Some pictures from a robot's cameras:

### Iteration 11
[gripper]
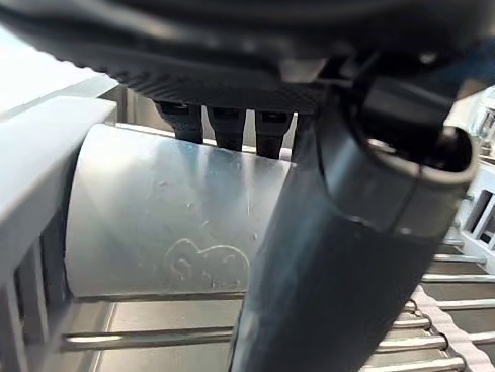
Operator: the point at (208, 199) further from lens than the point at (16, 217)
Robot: yes
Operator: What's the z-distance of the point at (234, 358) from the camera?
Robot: 3 inches
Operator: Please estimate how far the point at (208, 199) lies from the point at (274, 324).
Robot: 2 inches

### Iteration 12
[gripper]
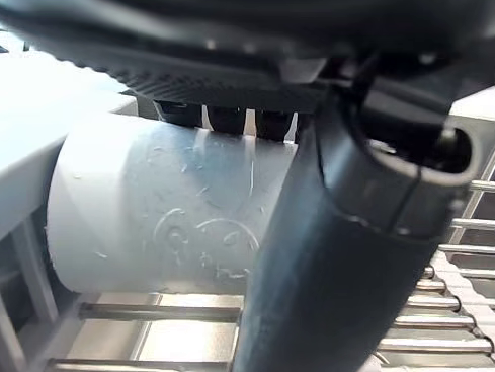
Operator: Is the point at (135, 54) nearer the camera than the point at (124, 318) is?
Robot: yes
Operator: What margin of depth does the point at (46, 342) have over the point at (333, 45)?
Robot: 3 inches
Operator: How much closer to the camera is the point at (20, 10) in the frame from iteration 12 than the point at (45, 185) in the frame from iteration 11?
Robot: 2 inches

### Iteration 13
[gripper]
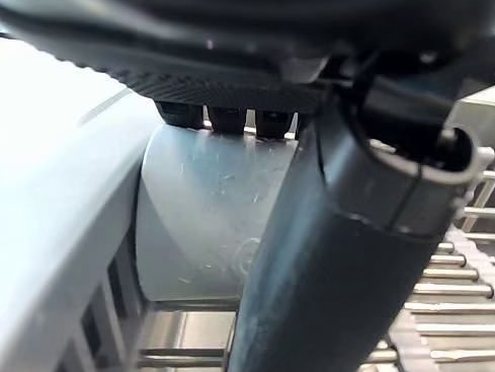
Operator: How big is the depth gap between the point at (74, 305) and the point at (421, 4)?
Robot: 2 inches
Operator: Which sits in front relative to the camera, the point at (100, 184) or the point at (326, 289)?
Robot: the point at (326, 289)
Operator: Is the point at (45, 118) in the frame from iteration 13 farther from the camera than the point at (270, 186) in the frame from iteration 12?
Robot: yes
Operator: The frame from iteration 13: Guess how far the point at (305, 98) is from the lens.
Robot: 3 inches
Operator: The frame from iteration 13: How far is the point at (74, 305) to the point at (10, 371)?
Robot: 1 inch
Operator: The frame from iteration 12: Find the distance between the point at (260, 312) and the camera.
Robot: 3 inches
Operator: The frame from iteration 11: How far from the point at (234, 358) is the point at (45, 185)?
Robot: 3 inches
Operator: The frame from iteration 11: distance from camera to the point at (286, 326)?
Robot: 3 inches
